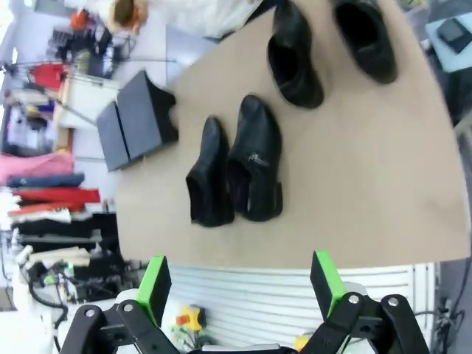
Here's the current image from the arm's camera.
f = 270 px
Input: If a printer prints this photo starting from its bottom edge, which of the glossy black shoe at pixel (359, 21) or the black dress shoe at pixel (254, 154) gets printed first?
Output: the black dress shoe
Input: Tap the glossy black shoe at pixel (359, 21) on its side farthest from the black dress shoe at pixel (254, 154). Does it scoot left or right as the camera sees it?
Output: left
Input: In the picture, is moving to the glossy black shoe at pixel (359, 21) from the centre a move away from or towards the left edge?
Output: away from
